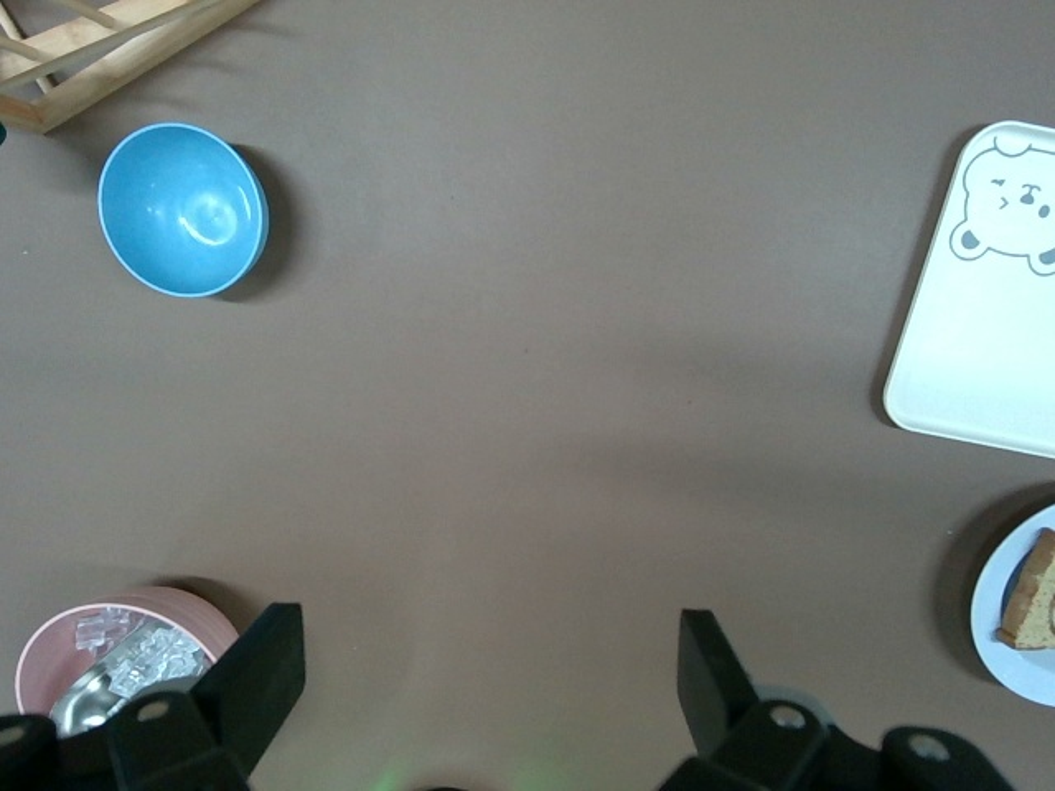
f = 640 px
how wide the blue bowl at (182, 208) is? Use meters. Around 0.135 meters
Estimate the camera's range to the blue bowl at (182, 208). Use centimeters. Around 54.4 centimeters
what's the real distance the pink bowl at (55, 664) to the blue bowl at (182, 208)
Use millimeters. Around 442 millimeters
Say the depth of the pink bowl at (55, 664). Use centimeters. Around 59.6 centimeters
